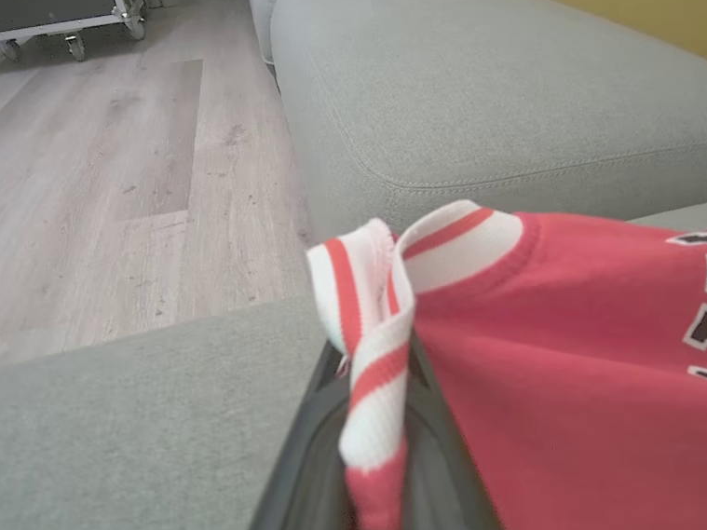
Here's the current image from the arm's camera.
Input: Depth check: which is nearer the camera, the point at column 74, row 42 or the point at column 481, row 25?
Output: The point at column 481, row 25, it seems.
Input: How far back from the lens is the point at column 502, row 148? [metres]
Output: That's 0.435 m.
Input: How far off is the point at column 283, row 352 from whoever took this picture? [metres]
Output: Roughly 0.233 m from the viewpoint.
